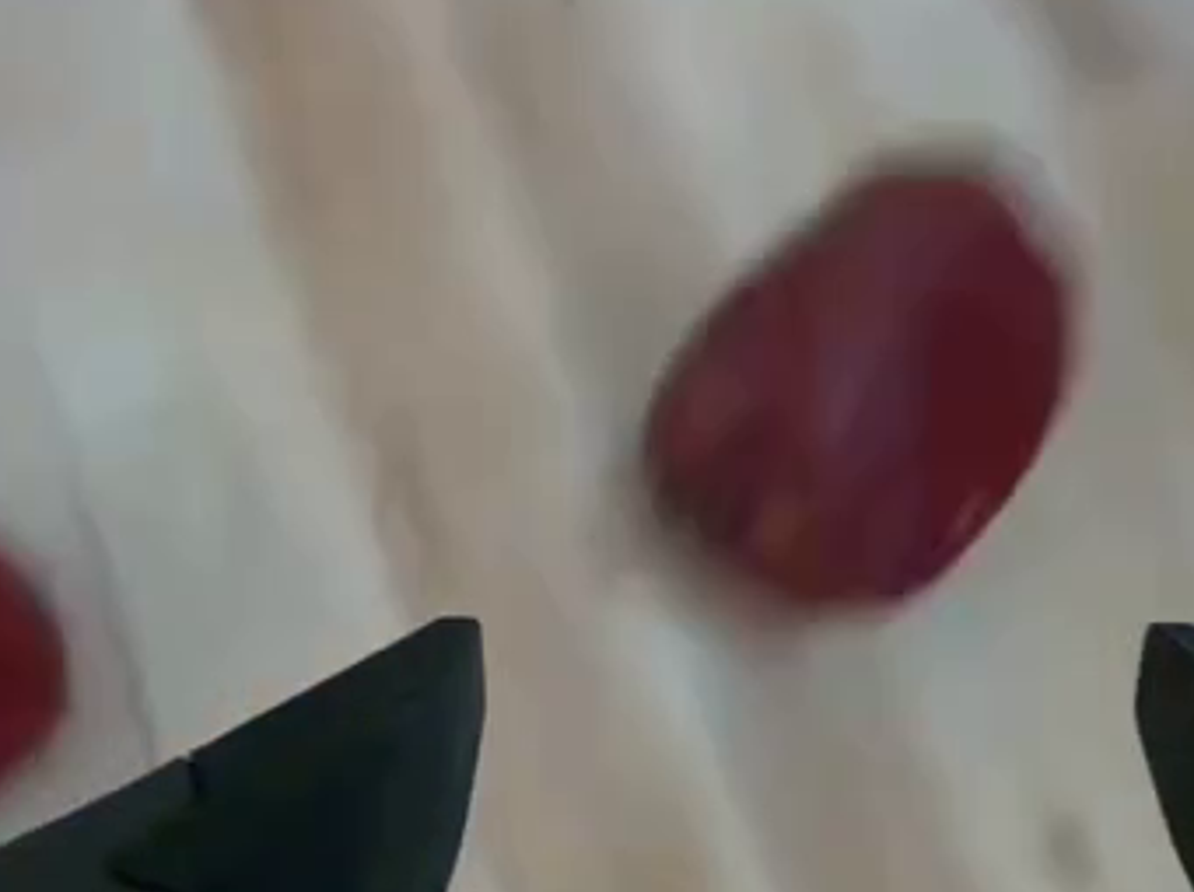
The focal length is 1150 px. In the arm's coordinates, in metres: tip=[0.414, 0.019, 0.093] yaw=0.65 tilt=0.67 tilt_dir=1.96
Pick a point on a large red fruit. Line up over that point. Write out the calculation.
Large red fruit: at (866, 379)
Where the gripper would land: (657, 741)
Offset right in the image ≈ 0.022 m
Offset up in the image ≈ 0.050 m
Image right, in the arm's axes = (cos(yaw), sin(yaw)) = (cos(0.65), sin(0.65)) = (0.796, 0.605)
Image up, in the arm's axes = (-sin(yaw), cos(yaw)) = (-0.605, 0.796)
Move = offset right * image right + offset up * image up = 0.022 * (0.796, 0.605) + 0.050 * (-0.605, 0.796) = (-0.013, 0.053) m
New position = tip + move = (0.414, 0.019) + (-0.013, 0.053) = (0.401, 0.072) m
Length of the move = sqrt((-0.013)^2 + 0.053^2) = 0.055 m
Lined up to begin with (within 0.02 m)? 0.055 >= 0.02, so no
